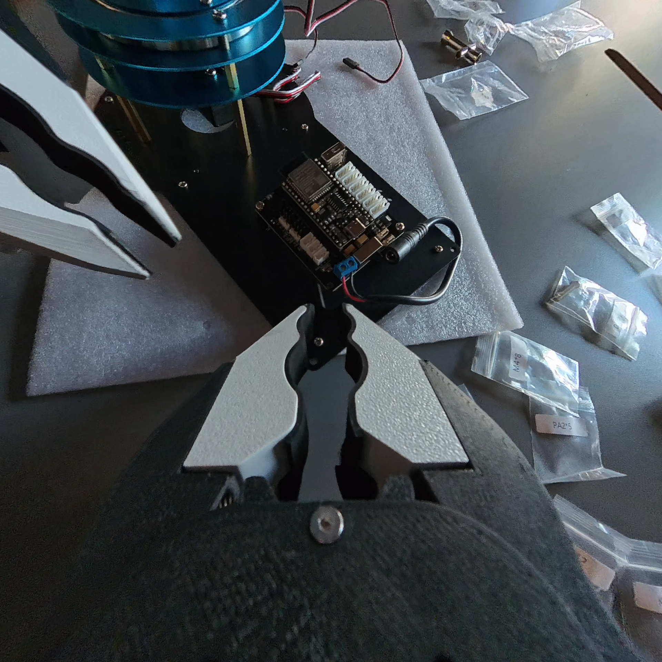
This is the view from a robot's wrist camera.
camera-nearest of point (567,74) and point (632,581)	point (632,581)
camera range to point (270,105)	22 cm
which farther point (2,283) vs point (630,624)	point (2,283)
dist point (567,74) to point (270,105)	31 cm
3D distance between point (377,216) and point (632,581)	23 cm
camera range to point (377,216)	17 cm
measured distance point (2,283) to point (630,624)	37 cm
